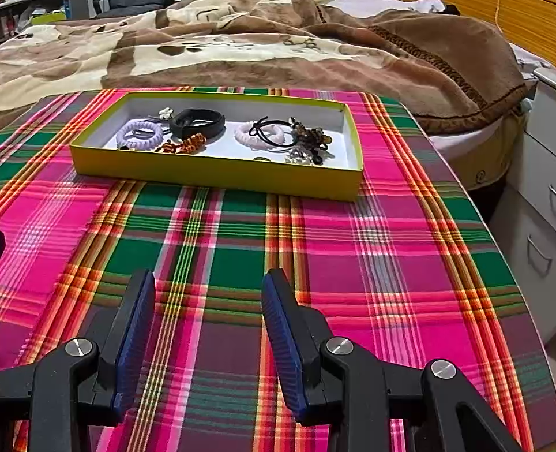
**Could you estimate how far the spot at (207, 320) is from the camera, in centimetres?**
21.3 cm.

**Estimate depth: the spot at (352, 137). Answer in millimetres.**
362 mm.

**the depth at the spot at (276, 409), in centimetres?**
17.3 cm.

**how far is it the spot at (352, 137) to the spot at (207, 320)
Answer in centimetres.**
24.4 cm.

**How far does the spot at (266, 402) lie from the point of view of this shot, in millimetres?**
176 mm.

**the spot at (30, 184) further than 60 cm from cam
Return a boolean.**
False

